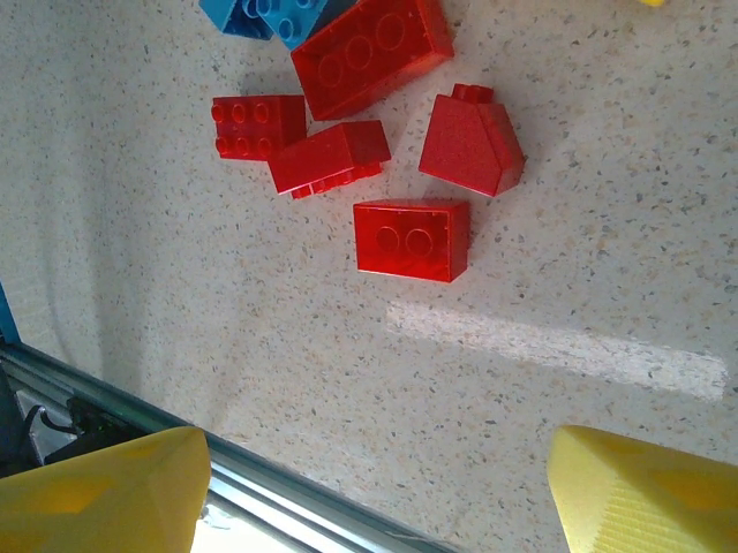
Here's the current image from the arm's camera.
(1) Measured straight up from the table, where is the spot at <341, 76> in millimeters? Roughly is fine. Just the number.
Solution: 22
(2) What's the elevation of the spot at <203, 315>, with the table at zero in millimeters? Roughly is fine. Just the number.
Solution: 0
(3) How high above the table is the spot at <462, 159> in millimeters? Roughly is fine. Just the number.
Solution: 32
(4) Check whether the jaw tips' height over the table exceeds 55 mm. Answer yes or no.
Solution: yes
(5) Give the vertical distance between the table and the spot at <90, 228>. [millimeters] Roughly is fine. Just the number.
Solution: 0
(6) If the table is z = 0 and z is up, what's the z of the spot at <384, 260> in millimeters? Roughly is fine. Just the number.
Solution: 23
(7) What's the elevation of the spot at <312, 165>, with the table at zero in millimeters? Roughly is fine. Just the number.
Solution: 32
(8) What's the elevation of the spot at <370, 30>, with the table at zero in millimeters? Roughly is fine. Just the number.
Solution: 21
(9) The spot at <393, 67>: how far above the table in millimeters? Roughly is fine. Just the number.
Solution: 23
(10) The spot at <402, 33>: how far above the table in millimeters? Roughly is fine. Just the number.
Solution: 22
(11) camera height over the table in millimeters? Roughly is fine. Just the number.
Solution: 191
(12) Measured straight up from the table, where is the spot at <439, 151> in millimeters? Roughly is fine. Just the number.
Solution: 32
